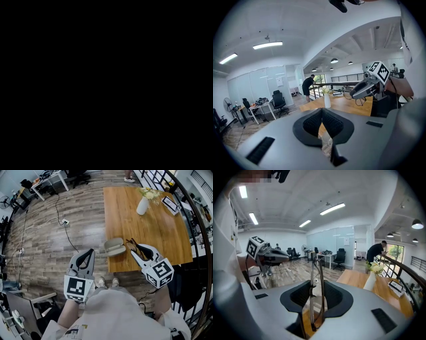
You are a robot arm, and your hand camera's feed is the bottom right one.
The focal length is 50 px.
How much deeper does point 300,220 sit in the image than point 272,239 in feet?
1.9 feet
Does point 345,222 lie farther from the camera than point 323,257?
No
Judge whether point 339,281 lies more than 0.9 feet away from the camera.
Yes
